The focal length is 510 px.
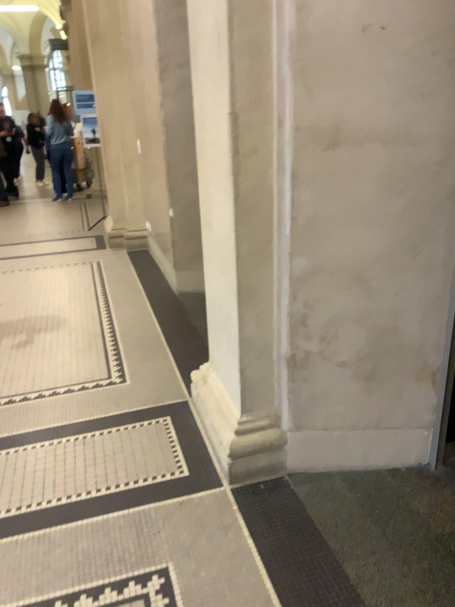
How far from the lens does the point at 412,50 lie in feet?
5.38

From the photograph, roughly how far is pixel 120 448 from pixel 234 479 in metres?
0.62

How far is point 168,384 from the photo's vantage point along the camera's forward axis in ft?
9.90

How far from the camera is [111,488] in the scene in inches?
85.4

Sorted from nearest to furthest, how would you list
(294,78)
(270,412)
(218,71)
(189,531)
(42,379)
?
(294,78) < (218,71) < (189,531) < (270,412) < (42,379)

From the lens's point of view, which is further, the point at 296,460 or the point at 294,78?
the point at 296,460

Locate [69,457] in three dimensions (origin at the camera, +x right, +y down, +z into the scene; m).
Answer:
(-0.75, 0.73, 2.38)

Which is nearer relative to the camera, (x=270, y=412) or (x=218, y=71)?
(x=218, y=71)

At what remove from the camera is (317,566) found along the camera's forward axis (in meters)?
1.75

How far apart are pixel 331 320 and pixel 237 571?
38.1 inches

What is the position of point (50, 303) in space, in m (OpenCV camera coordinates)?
(-1.55, 0.02, 4.39)

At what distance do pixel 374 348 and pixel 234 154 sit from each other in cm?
94

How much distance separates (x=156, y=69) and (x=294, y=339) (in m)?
2.86

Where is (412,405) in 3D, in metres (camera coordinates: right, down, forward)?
(0.77, 0.44, 2.13)

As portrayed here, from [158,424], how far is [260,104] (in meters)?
1.64

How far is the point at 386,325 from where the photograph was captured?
199 cm

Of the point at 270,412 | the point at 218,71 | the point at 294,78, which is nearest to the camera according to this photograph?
the point at 294,78

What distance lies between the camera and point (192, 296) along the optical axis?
439cm

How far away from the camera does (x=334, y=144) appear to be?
1749 millimetres

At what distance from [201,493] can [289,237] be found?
1125 mm

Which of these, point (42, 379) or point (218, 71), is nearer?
point (218, 71)

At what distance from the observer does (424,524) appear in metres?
1.92

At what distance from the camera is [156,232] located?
488cm
